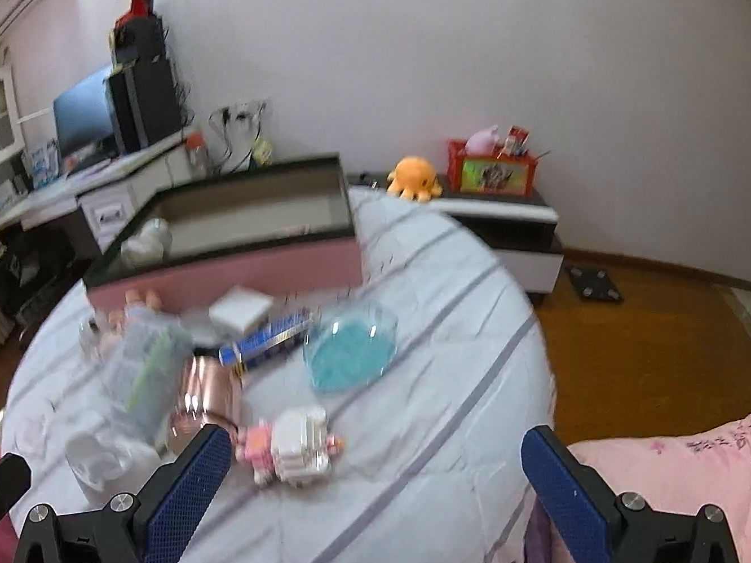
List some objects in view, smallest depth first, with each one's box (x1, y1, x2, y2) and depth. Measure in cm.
- pink and white toy: [236, 407, 343, 486]; 17.2 cm
- rose gold metallic cup: [167, 356, 242, 455]; 18.7 cm
- clear plastic bag: [103, 304, 193, 449]; 19.7 cm
- clear teal plastic bowl: [303, 303, 398, 393]; 25.4 cm
- white box: [209, 286, 275, 338]; 26.4 cm
- large pink box: [84, 156, 363, 313]; 39.0 cm
- pink and white toy: [465, 126, 499, 155]; 111.2 cm
- orange octopus plush: [387, 157, 442, 202]; 111.5 cm
- red toy box: [447, 140, 538, 196]; 114.3 cm

